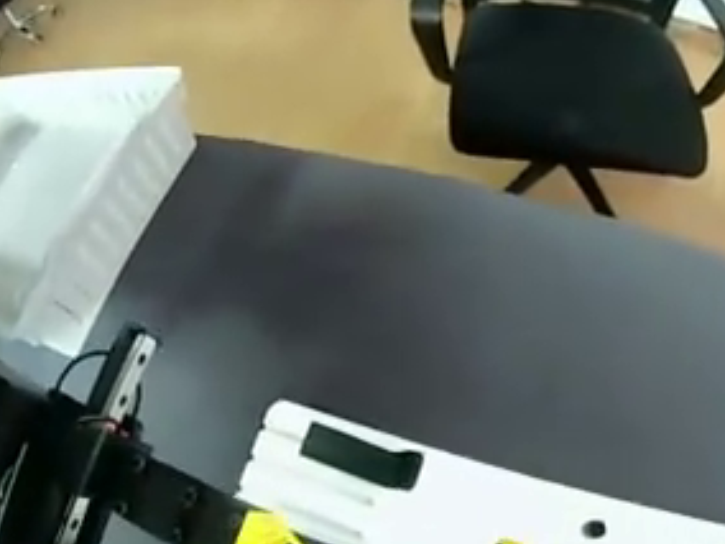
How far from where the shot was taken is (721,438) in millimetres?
258

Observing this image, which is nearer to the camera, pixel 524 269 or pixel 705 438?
pixel 705 438

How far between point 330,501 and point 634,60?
98.7cm

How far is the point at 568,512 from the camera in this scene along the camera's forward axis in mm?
253

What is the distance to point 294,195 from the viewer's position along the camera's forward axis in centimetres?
40.6

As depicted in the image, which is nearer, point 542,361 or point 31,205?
point 542,361

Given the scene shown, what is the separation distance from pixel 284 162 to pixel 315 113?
1203mm

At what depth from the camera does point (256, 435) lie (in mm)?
316

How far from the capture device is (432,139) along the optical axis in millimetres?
1427

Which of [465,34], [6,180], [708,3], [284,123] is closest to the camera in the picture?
[6,180]

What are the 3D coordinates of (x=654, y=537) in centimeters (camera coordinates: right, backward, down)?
(15.7, -23.5, 13.9)

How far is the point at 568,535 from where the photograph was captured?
24.7 centimetres

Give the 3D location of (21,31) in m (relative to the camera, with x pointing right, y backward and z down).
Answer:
(-2.008, -2.498, -1.488)

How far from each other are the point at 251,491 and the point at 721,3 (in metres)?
1.068

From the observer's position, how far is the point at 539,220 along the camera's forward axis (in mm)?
356

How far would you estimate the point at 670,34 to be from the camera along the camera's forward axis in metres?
1.512

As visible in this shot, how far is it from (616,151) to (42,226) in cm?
82.1

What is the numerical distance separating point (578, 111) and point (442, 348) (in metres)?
0.698

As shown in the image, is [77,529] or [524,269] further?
[524,269]

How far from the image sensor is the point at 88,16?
2352mm

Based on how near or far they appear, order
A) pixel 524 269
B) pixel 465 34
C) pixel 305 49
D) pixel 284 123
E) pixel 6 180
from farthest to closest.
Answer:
1. pixel 305 49
2. pixel 284 123
3. pixel 465 34
4. pixel 6 180
5. pixel 524 269

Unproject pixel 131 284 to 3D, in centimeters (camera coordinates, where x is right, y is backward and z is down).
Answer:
(-18.0, -39.6, 0.5)

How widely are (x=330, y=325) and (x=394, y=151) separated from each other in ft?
3.749
